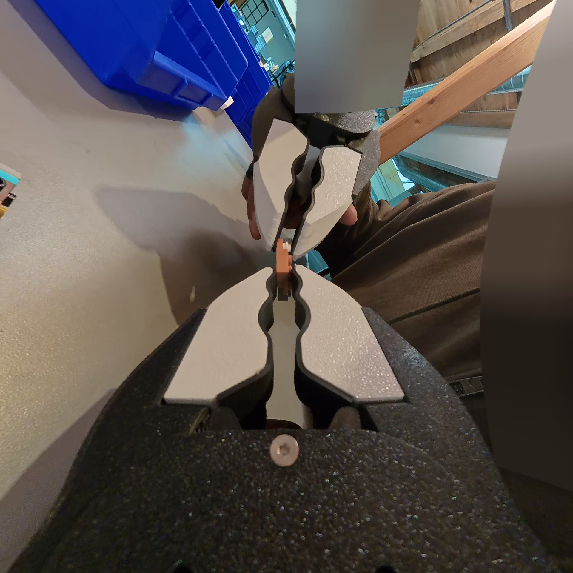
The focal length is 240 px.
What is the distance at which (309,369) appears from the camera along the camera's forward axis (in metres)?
0.07

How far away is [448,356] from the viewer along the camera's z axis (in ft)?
0.76

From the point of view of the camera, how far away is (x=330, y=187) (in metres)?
0.15

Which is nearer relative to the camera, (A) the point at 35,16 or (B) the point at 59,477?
(B) the point at 59,477

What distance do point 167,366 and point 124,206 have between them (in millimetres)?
142

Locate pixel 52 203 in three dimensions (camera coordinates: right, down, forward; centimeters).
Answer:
(-12.1, -4.3, 12.5)

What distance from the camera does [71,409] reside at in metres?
0.09

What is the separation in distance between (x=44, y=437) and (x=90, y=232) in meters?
0.10

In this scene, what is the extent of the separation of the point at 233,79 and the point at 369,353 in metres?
0.43

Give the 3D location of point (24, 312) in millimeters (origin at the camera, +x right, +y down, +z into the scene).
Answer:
(-104, 11, 96)

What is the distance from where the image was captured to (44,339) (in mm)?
97

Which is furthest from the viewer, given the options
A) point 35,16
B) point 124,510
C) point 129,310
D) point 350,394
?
point 35,16

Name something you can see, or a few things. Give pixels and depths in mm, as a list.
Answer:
- brown plate [282, 263]: 131 mm

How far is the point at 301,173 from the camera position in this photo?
0.20 metres

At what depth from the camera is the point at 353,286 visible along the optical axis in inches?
14.98

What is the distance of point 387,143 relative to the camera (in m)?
1.53

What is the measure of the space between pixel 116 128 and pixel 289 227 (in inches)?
6.42
